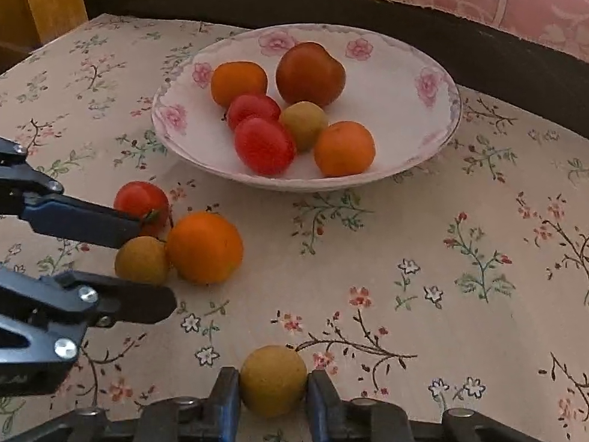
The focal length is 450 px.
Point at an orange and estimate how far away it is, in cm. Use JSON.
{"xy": [204, 247], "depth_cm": 19.1}
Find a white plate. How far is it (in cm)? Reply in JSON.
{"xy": [398, 92], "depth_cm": 27.0}
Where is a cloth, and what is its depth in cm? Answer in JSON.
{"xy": [501, 277], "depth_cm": 19.4}
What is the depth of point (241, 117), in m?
0.243
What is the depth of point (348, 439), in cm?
10.0
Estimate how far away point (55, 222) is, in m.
0.171
